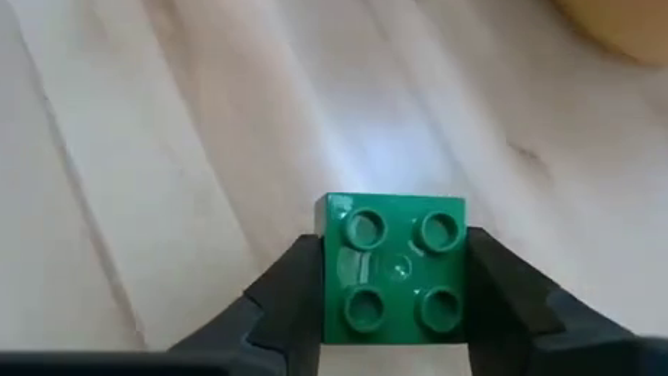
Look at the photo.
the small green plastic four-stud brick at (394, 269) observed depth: 9.6 centimetres.
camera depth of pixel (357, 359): 15.2 centimetres.
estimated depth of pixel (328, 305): 9.3 centimetres.
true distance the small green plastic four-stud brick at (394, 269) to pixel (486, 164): 8.3 centimetres.
